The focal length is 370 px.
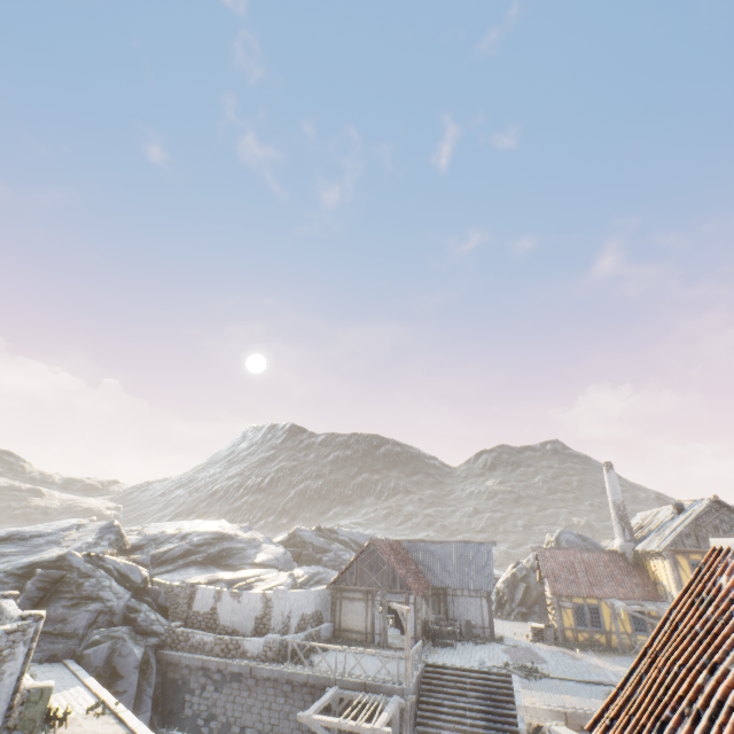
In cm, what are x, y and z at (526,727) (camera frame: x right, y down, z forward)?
(633, 1428, 1453)

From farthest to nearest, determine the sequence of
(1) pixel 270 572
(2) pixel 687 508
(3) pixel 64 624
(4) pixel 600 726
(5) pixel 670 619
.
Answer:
(1) pixel 270 572, (2) pixel 687 508, (3) pixel 64 624, (5) pixel 670 619, (4) pixel 600 726

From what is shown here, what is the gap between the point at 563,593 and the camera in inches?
982

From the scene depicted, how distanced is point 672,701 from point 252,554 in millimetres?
35110

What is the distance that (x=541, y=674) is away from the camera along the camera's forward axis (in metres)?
18.0

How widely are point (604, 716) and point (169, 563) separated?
32.5 m

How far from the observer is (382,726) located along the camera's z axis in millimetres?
13367

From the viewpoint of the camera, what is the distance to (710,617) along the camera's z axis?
6.00 metres

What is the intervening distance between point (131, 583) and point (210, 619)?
5.57 m

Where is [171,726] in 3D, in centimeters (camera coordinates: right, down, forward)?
(-967, 1779, 1816)

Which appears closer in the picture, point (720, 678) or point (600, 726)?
point (720, 678)

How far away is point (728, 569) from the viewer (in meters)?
6.42

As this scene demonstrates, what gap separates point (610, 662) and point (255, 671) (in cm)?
1977

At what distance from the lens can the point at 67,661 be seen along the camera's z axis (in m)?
17.6

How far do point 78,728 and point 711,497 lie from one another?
105ft

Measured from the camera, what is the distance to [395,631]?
26.5 meters

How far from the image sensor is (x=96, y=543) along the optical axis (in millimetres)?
26047

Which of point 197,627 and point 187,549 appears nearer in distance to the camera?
point 197,627

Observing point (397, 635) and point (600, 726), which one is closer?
point (600, 726)

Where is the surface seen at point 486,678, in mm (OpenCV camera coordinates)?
(6036, 15683, 18484)

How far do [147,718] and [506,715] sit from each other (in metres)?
17.0

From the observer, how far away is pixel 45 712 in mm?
11797

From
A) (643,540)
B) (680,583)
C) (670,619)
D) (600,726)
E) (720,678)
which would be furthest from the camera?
(643,540)
